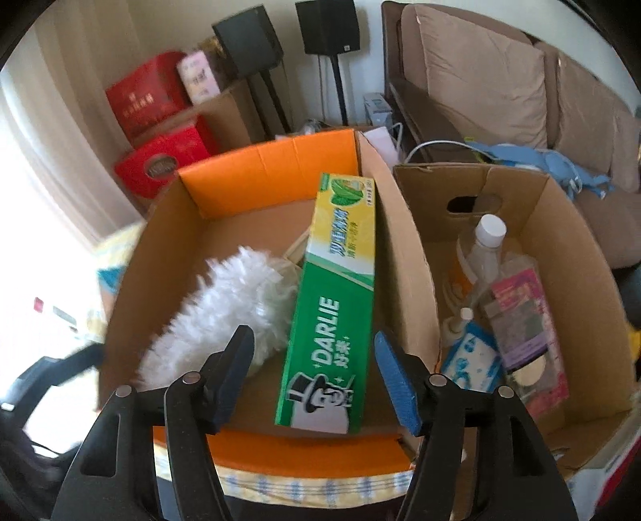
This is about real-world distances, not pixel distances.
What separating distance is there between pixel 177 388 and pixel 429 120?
0.619m

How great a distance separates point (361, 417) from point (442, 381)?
9.0 centimetres

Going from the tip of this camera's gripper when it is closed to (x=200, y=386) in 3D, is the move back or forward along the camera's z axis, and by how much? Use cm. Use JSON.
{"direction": "back", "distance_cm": 6.1}

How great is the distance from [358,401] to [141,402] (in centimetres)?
12.8

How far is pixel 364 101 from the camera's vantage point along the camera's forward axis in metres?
0.809

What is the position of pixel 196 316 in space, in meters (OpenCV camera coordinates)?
(-0.094, 0.040, 0.179)

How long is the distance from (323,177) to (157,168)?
60.3 centimetres

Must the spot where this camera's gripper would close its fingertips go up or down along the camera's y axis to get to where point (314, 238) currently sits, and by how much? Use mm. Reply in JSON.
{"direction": "up", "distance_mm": 60}

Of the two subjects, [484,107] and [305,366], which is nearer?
[305,366]

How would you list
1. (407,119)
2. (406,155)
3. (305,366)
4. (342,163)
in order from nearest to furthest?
(305,366) < (342,163) < (407,119) < (406,155)

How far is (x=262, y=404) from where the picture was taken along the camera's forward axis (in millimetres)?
191

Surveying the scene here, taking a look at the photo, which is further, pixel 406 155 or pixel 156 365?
pixel 406 155

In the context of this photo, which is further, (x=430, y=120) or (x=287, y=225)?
(x=430, y=120)

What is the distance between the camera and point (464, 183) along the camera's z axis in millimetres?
251

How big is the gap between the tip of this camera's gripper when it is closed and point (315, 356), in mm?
38

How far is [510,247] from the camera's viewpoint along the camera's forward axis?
0.296 m

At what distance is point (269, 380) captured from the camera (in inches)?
7.99

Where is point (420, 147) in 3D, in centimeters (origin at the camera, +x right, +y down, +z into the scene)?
(20.6, -23.1, 40.9)

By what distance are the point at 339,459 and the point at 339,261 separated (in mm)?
144

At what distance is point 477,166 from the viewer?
233 millimetres

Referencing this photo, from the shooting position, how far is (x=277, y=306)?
0.612ft

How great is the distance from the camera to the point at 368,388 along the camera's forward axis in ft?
0.607

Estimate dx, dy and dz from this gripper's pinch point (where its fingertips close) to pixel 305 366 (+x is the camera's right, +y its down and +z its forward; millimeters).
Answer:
(-7, 30, 26)

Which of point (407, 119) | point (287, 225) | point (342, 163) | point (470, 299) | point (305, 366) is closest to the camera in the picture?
point (305, 366)

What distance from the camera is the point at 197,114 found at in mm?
543

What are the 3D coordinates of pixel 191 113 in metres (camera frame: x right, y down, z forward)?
(-0.347, -0.434, 0.537)

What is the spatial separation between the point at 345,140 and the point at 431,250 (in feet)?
0.627
